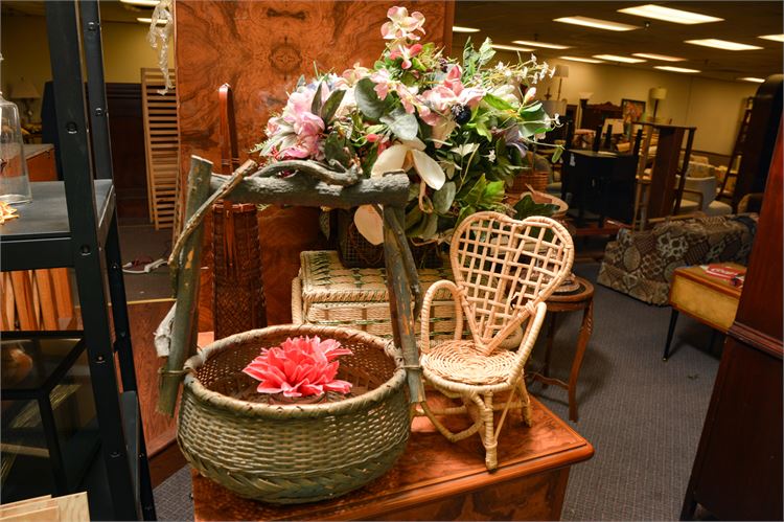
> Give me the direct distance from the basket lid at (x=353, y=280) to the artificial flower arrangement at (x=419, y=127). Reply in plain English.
As the crow flies, the basket lid at (x=353, y=280) to the artificial flower arrangement at (x=419, y=127) is 340 millimetres.
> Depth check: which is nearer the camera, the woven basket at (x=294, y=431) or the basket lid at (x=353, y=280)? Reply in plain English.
The woven basket at (x=294, y=431) and the basket lid at (x=353, y=280) differ in depth, and the closer of them is the woven basket.
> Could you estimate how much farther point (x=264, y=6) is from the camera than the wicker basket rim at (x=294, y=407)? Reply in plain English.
The depth gap between the wicker basket rim at (x=294, y=407) and the farther point (x=264, y=6) is 562 millimetres.
